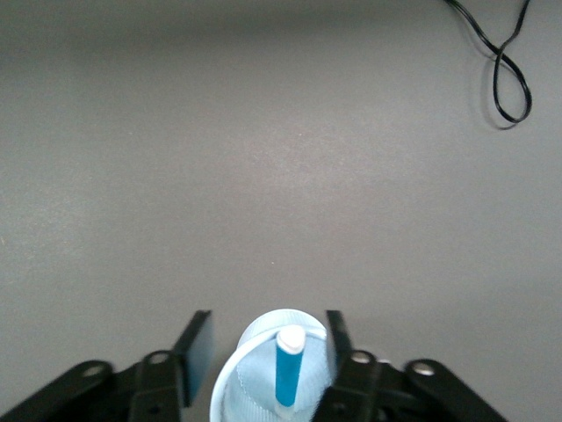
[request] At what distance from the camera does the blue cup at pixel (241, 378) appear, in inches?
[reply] 9.8 inches.
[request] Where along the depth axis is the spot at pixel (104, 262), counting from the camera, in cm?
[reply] 27.4 centimeters.
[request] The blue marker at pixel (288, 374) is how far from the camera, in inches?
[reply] 7.2 inches.
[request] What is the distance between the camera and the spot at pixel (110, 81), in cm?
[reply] 29.7 centimeters.
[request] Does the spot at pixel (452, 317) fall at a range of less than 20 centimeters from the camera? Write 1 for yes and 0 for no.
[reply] 0
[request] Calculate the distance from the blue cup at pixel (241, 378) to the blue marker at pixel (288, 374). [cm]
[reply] 8.1 centimeters.
